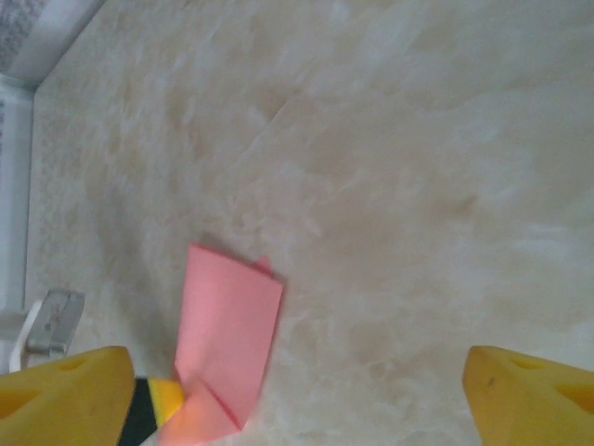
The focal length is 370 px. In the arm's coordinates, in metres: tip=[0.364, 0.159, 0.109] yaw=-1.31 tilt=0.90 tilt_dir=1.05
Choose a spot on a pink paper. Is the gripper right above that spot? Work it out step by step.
Pink paper: at (232, 299)
Where the gripper would land: (443, 324)
Gap right in the picture ≈ -0.150 m
Gap up in the picture ≈ 0.006 m
Picture right, in the arm's axes = (cos(yaw), sin(yaw)) = (cos(-1.31), sin(-1.31)) = (0.258, -0.966)
Picture up, in the arm's axes = (-sin(yaw), cos(yaw)) = (0.966, 0.258)
Move = gap right × picture right + gap up × picture up = -0.150 × (0.258, -0.966) + 0.006 × (0.966, 0.258) = (-0.033, 0.146) m
Goal = tip + move = (0.364, 0.159) + (-0.033, 0.146) = (0.331, 0.305) m
Length of the move = √((-0.033)² + 0.146²) = 0.150 m
Lined up (within 0.02 m)? 0.150 ≥ 0.02, so no
